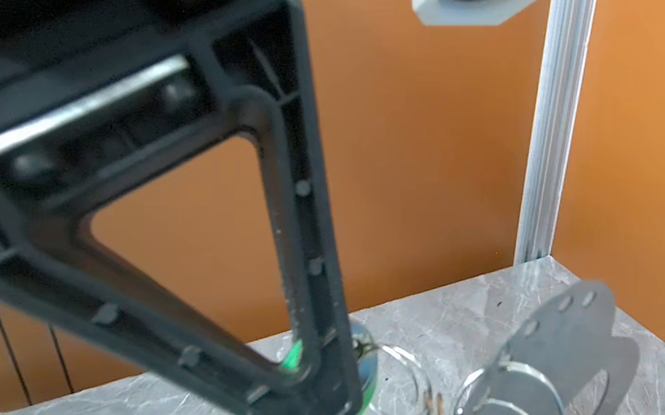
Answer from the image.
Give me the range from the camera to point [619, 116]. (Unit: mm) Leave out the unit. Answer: 555
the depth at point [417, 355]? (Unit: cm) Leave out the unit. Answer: 55.7
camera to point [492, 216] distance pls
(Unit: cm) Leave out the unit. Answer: 69.9
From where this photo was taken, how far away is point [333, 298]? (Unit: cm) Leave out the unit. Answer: 9.9
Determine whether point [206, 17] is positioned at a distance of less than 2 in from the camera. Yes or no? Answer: No.
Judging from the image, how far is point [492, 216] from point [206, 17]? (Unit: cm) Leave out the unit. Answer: 67.5
